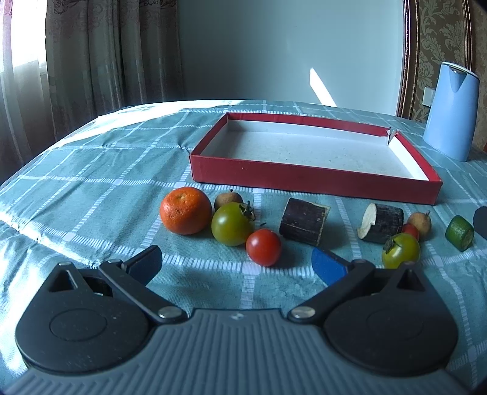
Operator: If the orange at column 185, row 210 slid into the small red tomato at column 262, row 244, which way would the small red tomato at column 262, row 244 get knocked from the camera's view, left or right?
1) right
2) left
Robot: 1
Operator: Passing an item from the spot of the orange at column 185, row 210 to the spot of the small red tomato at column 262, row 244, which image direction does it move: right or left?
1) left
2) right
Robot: 2
